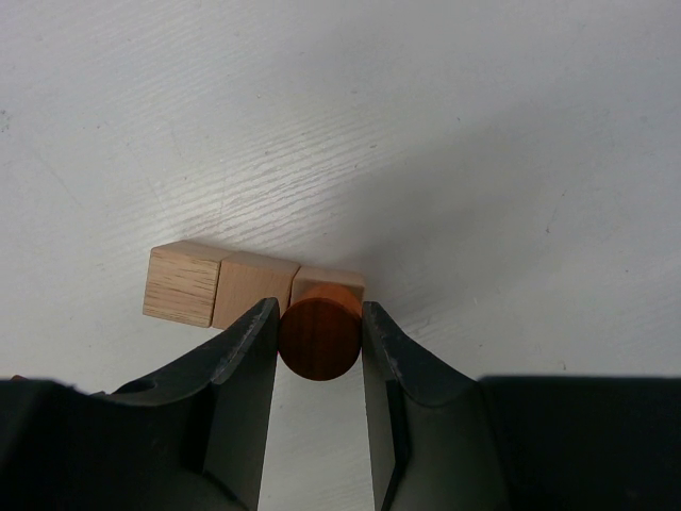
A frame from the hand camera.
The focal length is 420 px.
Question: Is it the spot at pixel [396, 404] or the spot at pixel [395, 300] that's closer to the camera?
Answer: the spot at pixel [396, 404]

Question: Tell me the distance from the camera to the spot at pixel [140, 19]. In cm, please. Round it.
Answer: approximately 18 centimetres

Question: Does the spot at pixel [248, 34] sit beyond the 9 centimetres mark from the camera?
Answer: yes

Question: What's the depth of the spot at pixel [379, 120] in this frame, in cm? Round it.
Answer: approximately 19 centimetres

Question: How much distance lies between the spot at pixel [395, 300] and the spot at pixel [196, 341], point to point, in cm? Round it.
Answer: approximately 10 centimetres

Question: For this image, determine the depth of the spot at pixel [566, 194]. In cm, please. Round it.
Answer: approximately 19 centimetres

